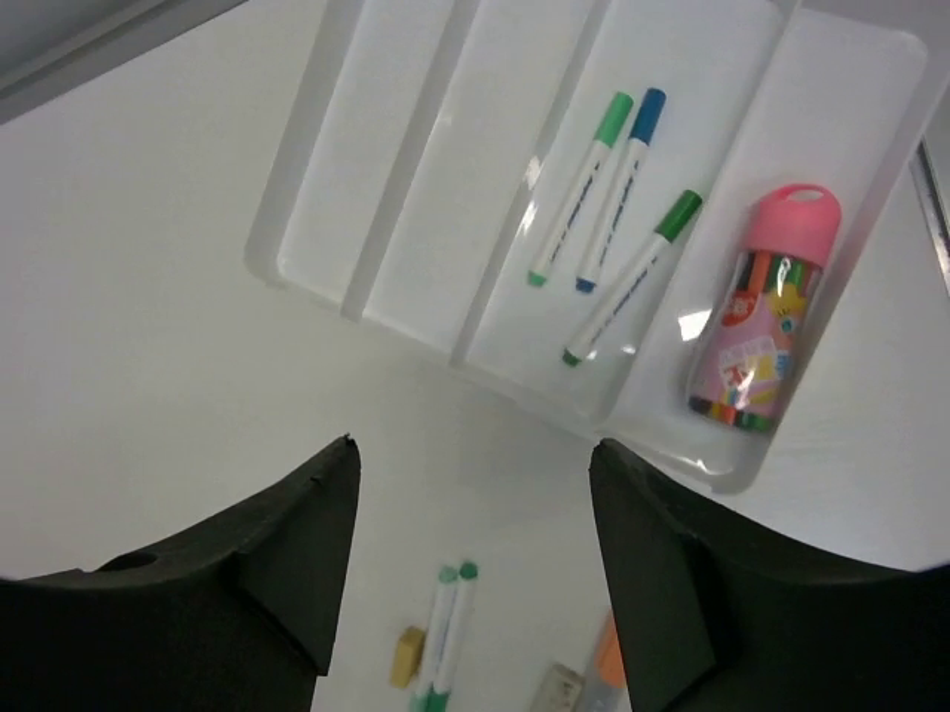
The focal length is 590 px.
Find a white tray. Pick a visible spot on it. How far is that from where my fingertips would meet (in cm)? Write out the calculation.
Where the fingertips would meet: at (474, 448), depth ≈ 14.9 cm
White tray: at (440, 126), depth ≈ 37.9 cm
Ahead = object depth − fingertip depth = 37.9 − 14.9 = 23.0 cm
Right of the fingertips ≈ -2.7 cm
Down from the fingertips ≈ -17.6 cm
Distance = √(ahead² + right² + down²) = √(23.0² + (-2.7)² + (-17.6)²) = 29.1 cm
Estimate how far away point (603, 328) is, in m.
0.352
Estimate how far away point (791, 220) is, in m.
0.292
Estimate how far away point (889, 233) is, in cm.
31.7
